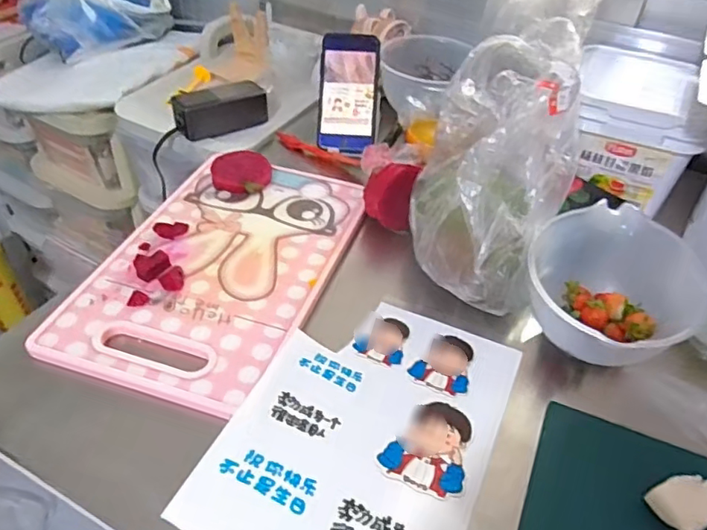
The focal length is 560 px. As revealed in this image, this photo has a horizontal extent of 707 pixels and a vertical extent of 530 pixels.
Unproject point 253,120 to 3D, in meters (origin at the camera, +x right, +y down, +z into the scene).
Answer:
(-0.145, -0.208, 0.843)

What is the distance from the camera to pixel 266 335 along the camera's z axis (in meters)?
0.528

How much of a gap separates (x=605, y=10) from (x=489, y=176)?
43.7 cm

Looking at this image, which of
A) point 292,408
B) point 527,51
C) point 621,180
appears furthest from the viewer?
point 621,180

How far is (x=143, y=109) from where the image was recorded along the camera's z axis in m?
0.884

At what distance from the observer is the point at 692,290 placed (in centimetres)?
49.5

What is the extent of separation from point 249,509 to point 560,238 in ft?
1.238

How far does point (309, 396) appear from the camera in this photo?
1.616ft

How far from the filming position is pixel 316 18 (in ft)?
3.350

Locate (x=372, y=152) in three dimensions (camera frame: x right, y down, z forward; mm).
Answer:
(24, -140, 724)

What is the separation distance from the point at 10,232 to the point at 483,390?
1276 millimetres

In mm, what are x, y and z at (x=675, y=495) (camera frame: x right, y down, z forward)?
(248, 177, 416)

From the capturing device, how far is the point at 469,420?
485 millimetres

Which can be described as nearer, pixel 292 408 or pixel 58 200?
pixel 292 408

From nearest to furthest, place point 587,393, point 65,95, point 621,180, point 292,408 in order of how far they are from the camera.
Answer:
point 292,408, point 587,393, point 621,180, point 65,95

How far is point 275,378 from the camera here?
0.495 metres

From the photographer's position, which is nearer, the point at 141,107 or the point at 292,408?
the point at 292,408

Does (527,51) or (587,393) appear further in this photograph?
(527,51)

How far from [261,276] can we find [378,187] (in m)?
0.167

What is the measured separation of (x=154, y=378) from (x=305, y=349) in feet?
0.440

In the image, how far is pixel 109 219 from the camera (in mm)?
1060

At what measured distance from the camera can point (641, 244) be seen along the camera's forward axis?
54.5cm

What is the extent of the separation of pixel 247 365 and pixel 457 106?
0.336 m
